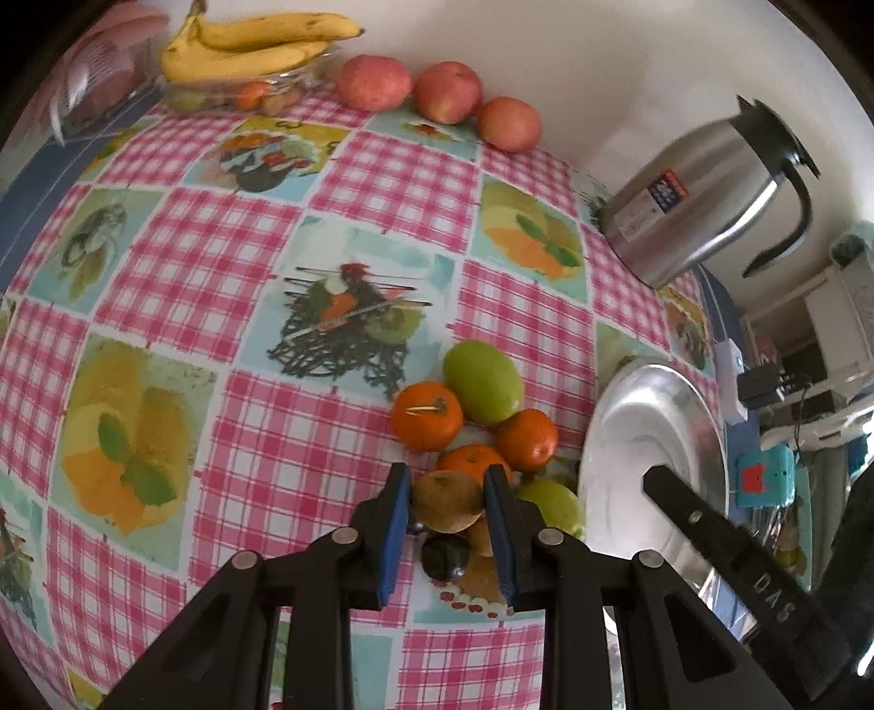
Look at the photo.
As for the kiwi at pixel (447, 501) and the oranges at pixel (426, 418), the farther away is the oranges.
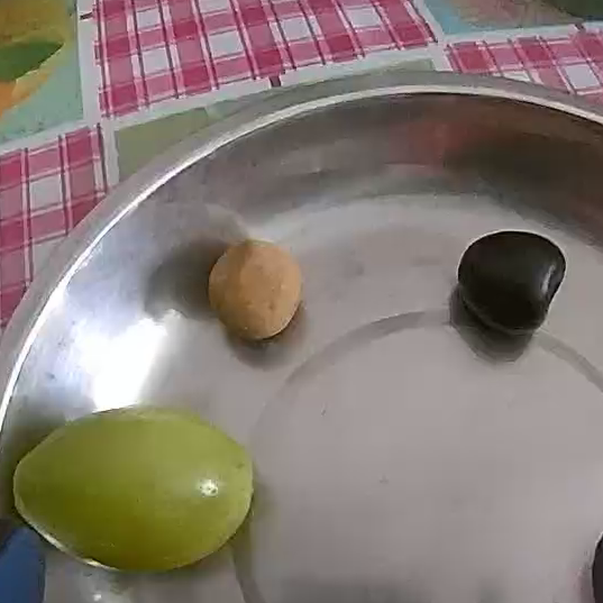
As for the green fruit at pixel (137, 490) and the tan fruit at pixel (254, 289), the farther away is the tan fruit.
